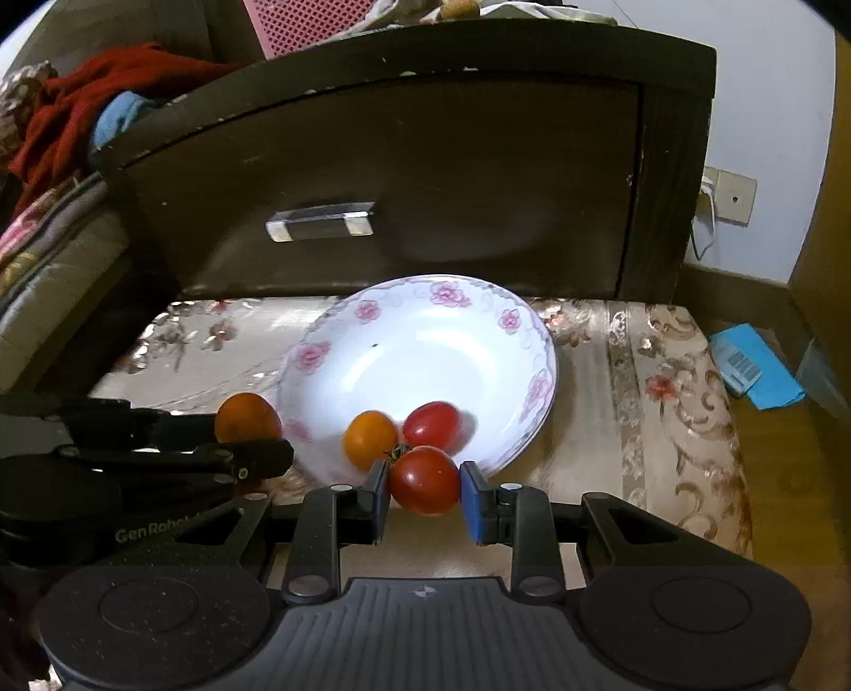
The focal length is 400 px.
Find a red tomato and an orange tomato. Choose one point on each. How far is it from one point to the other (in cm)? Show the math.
Red tomato: at (424, 478), depth ~ 13.1 cm
Orange tomato: at (370, 437), depth ~ 21.4 cm
Difference across the image ~ 3.0 cm
Depth difference = 21.4 - 13.1 = 8.3 cm
Total distance = sqrt(difference across the image**2 + depth difference**2) = sqrt(3.0**2 + 8.3**2) = 8.8 cm
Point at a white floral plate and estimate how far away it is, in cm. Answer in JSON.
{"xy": [403, 344], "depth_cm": 29.3}
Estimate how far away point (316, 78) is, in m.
0.20
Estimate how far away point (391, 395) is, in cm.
26.7
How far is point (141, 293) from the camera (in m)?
0.39
